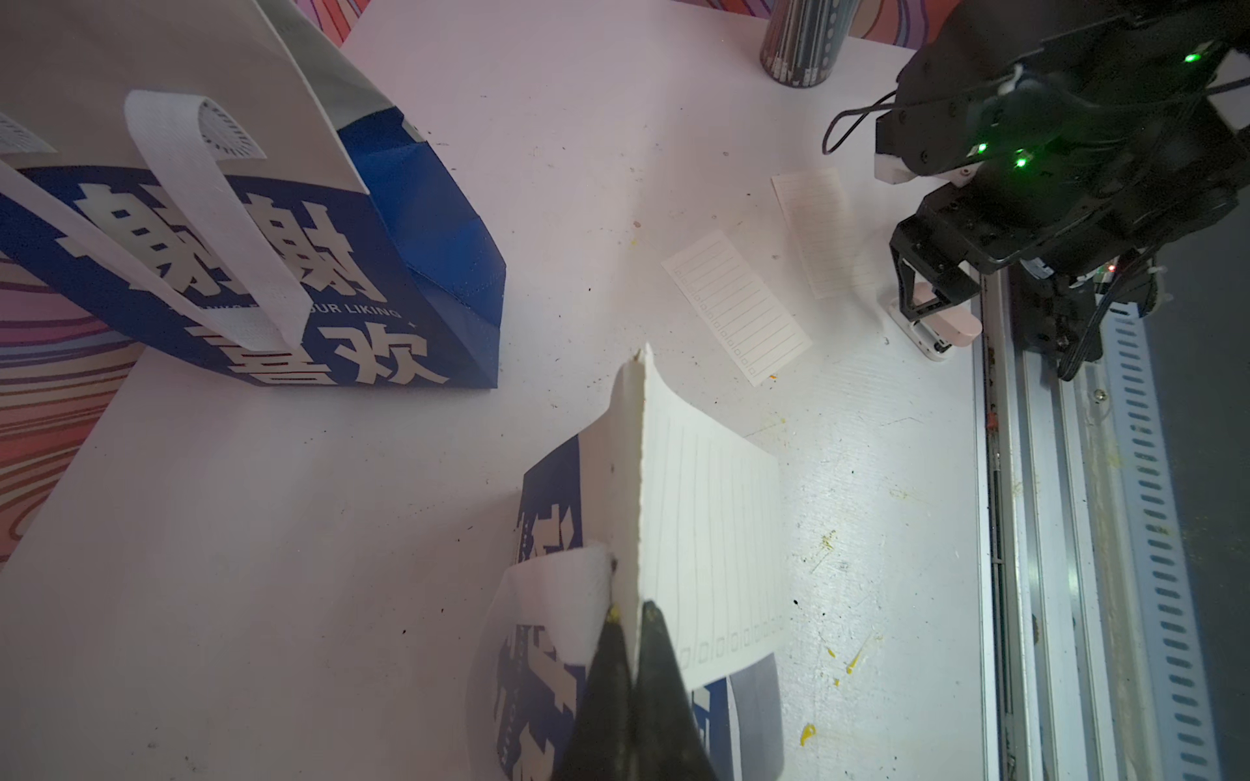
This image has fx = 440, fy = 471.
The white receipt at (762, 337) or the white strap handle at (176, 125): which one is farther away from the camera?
Of the white receipt at (762, 337) and the white strap handle at (176, 125), the one farther from the camera is the white receipt.
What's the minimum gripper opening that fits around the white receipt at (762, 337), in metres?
The span of the white receipt at (762, 337) from edge to edge is 0.066 metres.
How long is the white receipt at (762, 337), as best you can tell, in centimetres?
Tip to tip, the white receipt at (762, 337) measures about 13.6 centimetres.
